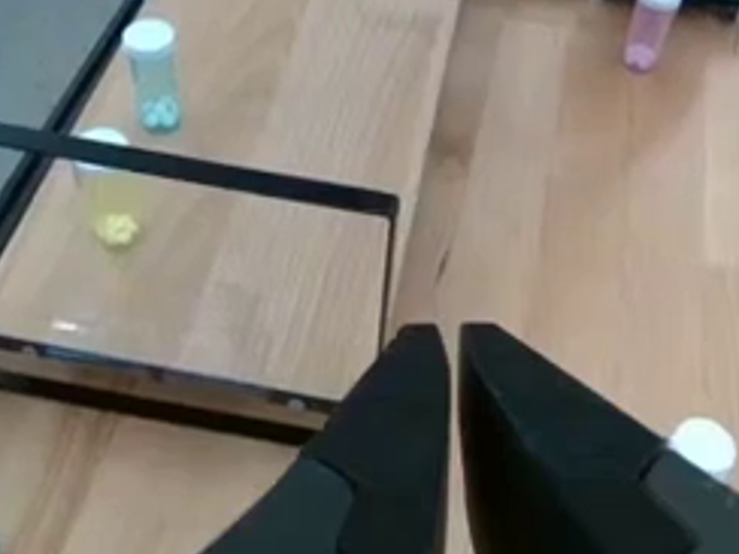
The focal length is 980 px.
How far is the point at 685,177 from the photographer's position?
60.3cm

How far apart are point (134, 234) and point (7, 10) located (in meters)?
1.815

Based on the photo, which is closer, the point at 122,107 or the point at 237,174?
the point at 237,174

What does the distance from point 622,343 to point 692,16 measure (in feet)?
0.985

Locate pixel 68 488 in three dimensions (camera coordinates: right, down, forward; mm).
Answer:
(-143, 100, 470)

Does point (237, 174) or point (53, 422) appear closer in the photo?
point (237, 174)

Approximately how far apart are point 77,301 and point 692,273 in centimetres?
33.8

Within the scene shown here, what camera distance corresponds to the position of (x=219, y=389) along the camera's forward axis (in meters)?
0.459

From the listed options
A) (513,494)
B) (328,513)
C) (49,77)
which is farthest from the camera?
(49,77)

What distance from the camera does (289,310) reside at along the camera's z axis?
0.477m

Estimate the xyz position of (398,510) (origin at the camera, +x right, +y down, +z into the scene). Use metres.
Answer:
(0.002, 0.015, 0.065)

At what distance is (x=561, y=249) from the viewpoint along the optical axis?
22.27 inches

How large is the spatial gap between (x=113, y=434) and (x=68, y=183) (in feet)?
0.450

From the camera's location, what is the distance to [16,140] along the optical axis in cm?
36.5

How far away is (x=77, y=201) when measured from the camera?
0.515m

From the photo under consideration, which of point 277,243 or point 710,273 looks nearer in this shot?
point 277,243

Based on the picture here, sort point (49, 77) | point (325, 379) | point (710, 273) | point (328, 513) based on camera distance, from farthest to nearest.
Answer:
point (49, 77) > point (710, 273) > point (325, 379) > point (328, 513)

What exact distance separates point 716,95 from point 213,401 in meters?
0.399

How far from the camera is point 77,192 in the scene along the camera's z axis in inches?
20.40

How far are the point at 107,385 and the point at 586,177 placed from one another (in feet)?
1.017

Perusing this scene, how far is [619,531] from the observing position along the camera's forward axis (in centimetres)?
6.7

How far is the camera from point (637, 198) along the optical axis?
1.940ft

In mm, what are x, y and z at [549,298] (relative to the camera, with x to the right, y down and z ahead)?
(100, 11, 545)
